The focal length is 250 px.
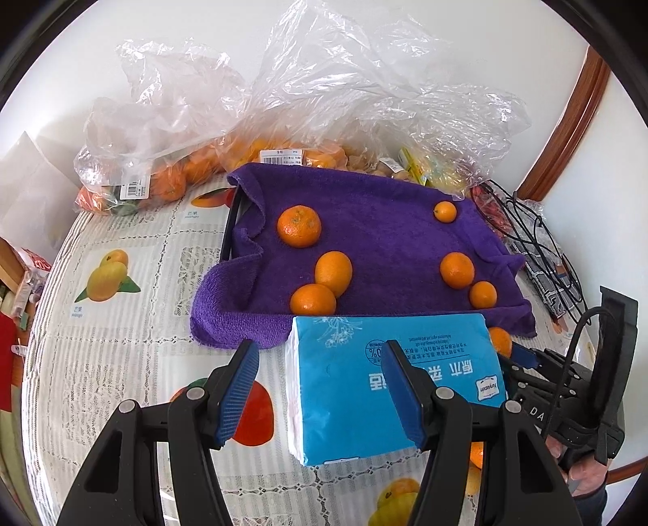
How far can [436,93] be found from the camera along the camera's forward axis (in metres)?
0.19

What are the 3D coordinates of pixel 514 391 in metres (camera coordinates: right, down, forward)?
(0.140, 0.080, 0.125)

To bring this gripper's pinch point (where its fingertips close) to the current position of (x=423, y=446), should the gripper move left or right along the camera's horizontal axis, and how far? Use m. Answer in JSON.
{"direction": "right", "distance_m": 0.033}

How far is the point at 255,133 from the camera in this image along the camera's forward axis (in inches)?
9.71

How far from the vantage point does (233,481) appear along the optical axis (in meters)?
0.12

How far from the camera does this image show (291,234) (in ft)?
0.74

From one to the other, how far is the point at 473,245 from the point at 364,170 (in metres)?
0.19

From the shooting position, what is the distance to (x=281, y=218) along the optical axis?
230mm

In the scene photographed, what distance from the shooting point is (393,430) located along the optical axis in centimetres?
11.2

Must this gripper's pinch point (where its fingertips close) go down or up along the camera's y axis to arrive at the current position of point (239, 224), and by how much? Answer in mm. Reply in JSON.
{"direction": "up", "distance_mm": 90}

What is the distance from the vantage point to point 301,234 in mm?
227

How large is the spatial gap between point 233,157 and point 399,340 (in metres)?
0.28

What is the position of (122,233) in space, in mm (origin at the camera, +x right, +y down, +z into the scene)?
(-231, -56, 221)

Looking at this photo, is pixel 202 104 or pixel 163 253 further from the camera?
pixel 163 253

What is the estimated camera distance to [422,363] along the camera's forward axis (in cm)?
13.5

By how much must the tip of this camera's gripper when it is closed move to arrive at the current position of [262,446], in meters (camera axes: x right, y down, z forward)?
(-0.039, 0.081, 0.012)

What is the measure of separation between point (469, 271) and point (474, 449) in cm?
18.2

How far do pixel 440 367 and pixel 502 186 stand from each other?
63.2cm

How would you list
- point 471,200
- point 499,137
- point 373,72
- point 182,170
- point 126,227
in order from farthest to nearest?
point 471,200
point 182,170
point 126,227
point 499,137
point 373,72

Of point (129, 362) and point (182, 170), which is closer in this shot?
point (129, 362)

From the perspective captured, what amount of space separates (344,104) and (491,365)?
0.29 meters

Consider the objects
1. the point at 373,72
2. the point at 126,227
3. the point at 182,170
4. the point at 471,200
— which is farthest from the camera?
the point at 471,200

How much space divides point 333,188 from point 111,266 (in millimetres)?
282

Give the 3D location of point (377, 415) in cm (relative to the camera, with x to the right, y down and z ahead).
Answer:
(3.1, 7.1, 11.5)

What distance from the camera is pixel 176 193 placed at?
0.26 metres

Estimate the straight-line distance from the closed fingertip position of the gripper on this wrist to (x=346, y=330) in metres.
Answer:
0.02

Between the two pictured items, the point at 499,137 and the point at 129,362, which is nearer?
the point at 129,362
